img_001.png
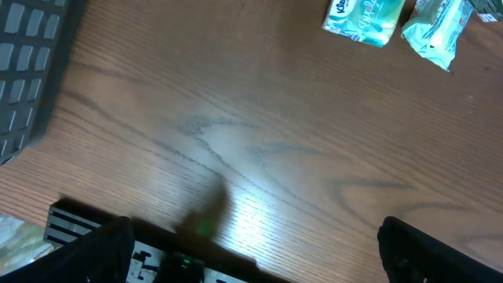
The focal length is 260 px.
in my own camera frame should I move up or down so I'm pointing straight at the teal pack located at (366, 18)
Up
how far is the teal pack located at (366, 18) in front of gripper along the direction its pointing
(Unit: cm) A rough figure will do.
23 cm
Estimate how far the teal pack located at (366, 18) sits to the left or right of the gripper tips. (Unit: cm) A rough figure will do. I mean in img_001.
Right: 12 cm
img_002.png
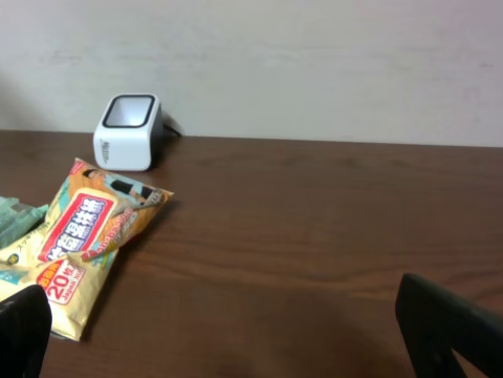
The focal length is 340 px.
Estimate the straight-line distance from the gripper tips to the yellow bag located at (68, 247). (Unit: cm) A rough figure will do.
26 cm
